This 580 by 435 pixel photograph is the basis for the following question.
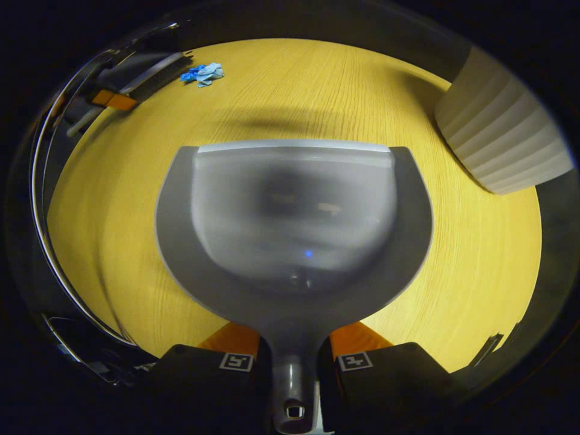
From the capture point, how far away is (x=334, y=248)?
139 millimetres

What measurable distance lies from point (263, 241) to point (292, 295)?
51mm

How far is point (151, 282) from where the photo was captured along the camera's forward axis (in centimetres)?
13.7

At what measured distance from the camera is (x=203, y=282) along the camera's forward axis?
4.59 inches

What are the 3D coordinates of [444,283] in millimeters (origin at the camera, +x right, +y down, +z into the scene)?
(142, 67, 125)

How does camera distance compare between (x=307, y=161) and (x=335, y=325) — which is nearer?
(x=335, y=325)

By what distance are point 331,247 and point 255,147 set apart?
10.8cm

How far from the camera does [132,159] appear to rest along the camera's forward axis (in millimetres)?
161

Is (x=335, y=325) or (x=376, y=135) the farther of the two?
(x=376, y=135)

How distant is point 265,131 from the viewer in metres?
0.16

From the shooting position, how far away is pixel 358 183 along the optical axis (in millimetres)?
147

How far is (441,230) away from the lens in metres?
0.14

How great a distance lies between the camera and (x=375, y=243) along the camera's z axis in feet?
0.45

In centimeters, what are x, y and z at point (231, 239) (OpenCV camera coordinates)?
(-4.6, 1.9, 14.5)

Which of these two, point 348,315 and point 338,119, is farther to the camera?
point 338,119

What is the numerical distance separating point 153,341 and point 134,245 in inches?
4.65

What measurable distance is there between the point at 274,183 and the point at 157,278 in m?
0.14
